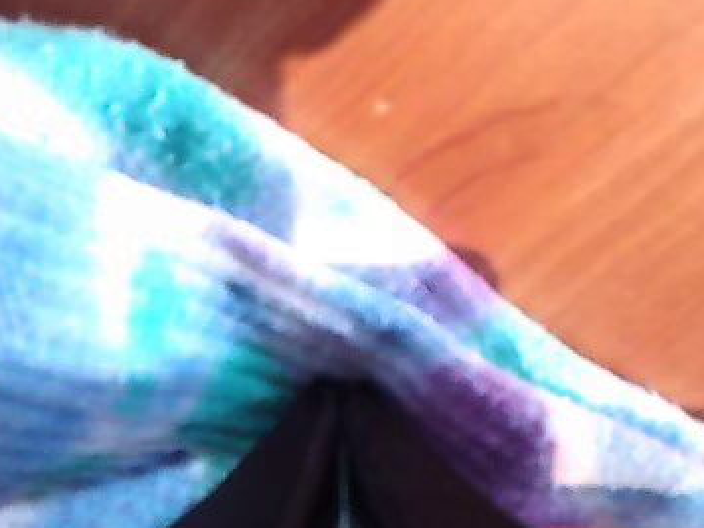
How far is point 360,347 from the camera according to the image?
0.397 ft

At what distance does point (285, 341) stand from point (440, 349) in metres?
0.02

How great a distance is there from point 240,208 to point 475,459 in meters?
0.05

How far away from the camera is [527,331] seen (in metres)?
0.13

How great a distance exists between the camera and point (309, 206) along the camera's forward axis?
0.12 meters

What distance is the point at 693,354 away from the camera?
135 mm

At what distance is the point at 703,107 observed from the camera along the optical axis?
117 millimetres

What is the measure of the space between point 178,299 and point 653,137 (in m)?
0.07

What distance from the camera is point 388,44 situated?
0.12m

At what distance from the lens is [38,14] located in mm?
118

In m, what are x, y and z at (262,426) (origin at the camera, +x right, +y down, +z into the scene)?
(-0.012, 0.022, 0.125)

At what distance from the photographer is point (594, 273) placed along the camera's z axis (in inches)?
5.11

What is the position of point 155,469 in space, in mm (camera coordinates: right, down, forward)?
(-27, 28, 123)

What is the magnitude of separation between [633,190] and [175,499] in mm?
75

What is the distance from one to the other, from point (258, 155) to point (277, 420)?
0.04 meters

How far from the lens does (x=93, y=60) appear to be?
0.11m

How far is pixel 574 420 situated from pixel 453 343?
0.85 inches

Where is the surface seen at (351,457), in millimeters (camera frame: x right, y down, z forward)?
(0, 25, 116)
